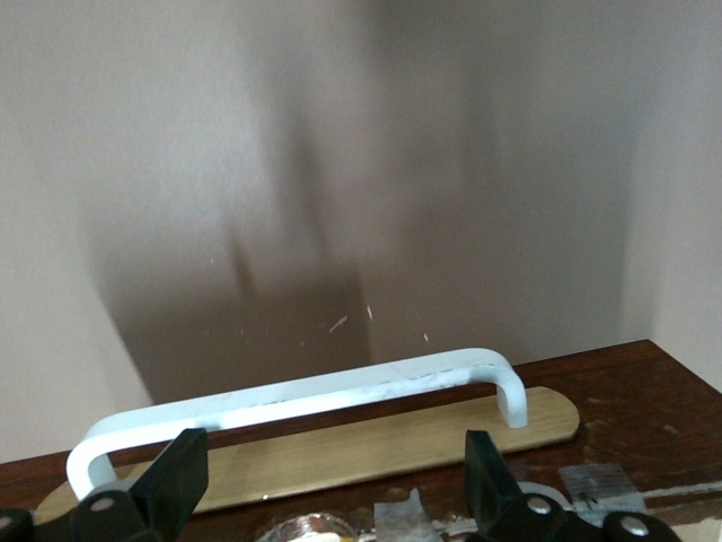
What depth does the camera see the handle at pixel 306,396 at? Reply in plain English. The camera is 6.5 in from the handle at pixel 306,396.
What depth does the camera see the spot at pixel 411,116 at? Reply in plain English. The camera is 10.2 in from the spot at pixel 411,116.
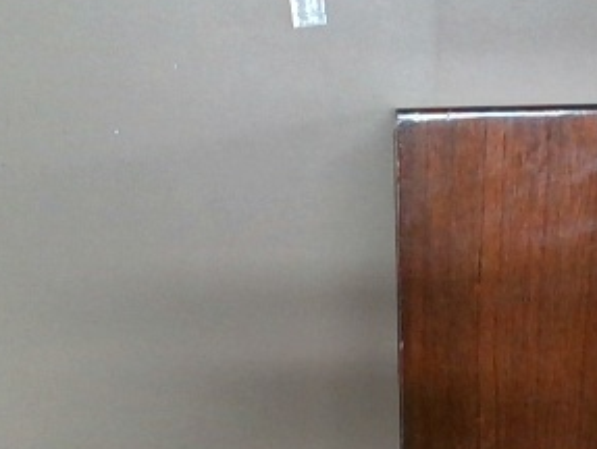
What depth does the camera see the spot at pixel 244,119 at? Reply in plain English. The camera is 23.2 in from the spot at pixel 244,119.
What depth does the camera see the spot at pixel 335,198 at? Reply in plain English. The camera is 23.2 in from the spot at pixel 335,198.
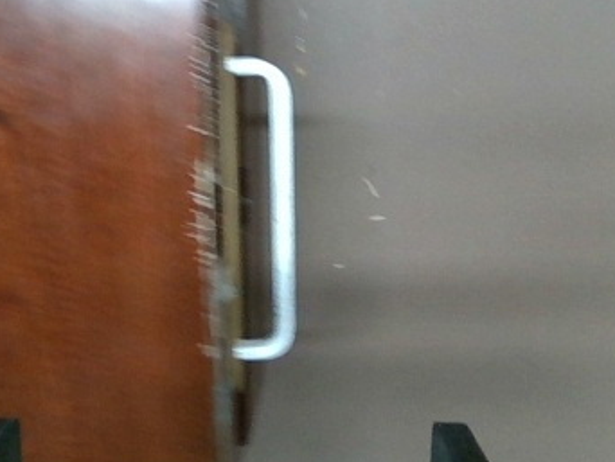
What depth does the camera see the spot at pixel 54,193 at? Reply in plain English. The camera is 12.8 in from the spot at pixel 54,193.
What depth does the camera see the spot at pixel 425,284 at? Reply in plain English. The camera is 21.5 in from the spot at pixel 425,284.
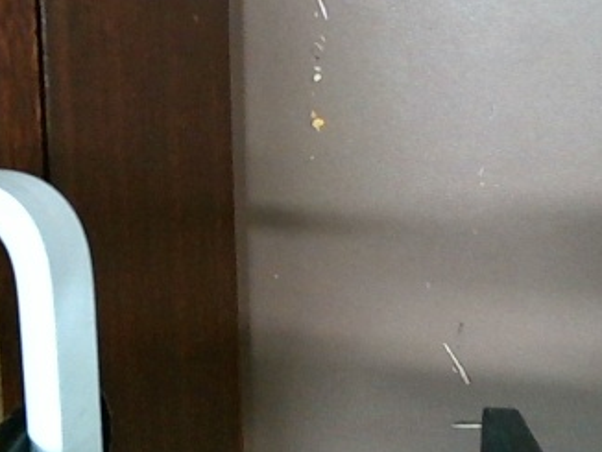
What depth does the camera see the handle at pixel 52,331 at? Reply in plain English. The camera is 5.2 in from the handle at pixel 52,331.
What depth does the camera see the spot at pixel 37,124 at? Reply in plain English. The camera is 6.8 in from the spot at pixel 37,124.
